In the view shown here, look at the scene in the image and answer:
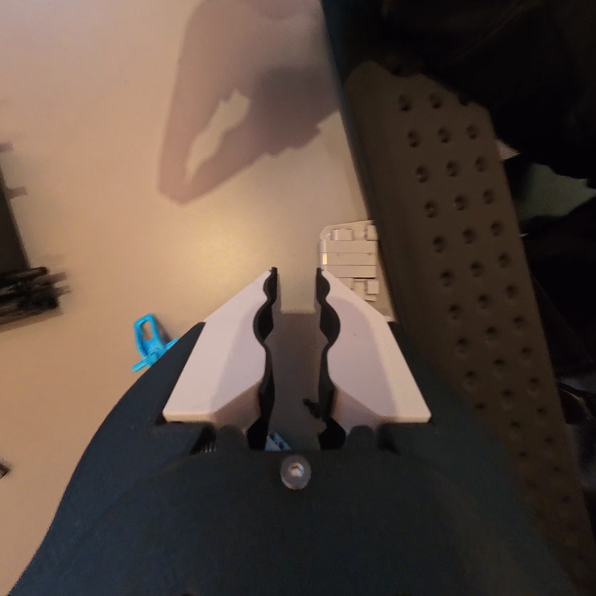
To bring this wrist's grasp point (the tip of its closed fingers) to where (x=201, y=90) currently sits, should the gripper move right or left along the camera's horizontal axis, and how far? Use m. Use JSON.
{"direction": "left", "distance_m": 0.060}

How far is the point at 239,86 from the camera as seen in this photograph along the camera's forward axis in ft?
0.53

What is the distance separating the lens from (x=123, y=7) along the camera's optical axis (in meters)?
0.15

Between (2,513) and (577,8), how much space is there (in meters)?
0.40

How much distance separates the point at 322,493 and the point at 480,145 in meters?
0.21

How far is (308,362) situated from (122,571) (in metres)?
0.13

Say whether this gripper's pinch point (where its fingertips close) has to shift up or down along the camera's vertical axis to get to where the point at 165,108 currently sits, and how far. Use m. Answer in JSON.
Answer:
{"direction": "up", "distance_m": 0.101}

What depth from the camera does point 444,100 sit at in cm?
15.7

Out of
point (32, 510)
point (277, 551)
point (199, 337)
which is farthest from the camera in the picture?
point (32, 510)

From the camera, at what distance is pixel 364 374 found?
2.89 inches

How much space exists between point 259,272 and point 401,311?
0.10 metres

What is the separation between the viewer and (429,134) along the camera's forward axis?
0.509 ft

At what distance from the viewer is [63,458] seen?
0.15 meters

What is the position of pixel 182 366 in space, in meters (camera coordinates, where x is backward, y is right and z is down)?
(-0.076, -0.035, 0.021)

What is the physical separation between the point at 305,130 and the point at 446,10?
85mm

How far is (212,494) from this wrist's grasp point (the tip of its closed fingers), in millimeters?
119

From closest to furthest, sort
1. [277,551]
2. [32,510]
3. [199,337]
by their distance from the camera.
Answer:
[277,551] → [199,337] → [32,510]

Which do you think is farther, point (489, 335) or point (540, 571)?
point (489, 335)

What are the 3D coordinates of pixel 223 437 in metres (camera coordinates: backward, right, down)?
(-0.058, -0.017, 0.032)

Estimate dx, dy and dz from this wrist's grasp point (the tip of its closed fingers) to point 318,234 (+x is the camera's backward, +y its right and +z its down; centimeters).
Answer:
(-1.7, 1.4, -2.7)

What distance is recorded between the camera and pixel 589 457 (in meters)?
0.18

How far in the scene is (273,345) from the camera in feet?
0.54

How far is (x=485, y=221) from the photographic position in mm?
163

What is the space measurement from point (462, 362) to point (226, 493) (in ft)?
0.54

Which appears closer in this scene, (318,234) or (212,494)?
(212,494)

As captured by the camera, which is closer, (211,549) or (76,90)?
(211,549)

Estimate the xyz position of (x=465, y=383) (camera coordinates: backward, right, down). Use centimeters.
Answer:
(-16.0, 10.7, 5.5)
